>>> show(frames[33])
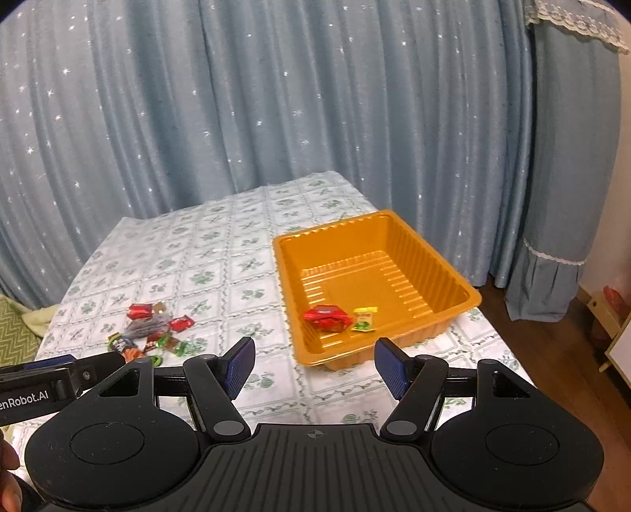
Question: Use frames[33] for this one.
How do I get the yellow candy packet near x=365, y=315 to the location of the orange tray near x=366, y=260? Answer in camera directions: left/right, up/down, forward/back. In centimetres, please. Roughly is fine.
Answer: right by 2, up by 8, forward by 12

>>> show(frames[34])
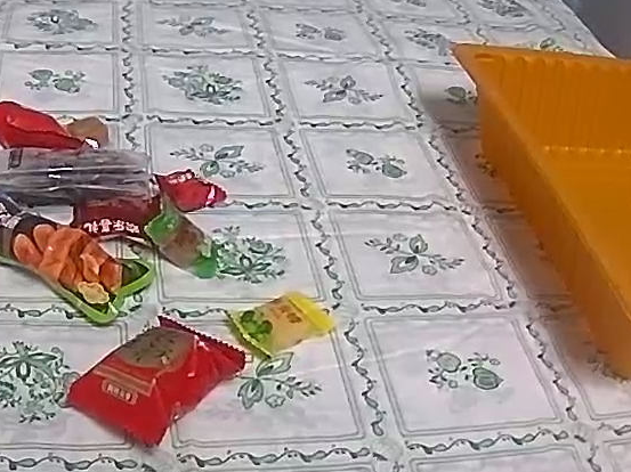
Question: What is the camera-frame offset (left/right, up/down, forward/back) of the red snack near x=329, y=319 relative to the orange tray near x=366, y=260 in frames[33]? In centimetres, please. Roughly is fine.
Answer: left by 7, down by 8, back by 15

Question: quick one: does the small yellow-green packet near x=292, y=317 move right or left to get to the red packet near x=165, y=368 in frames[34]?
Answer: left

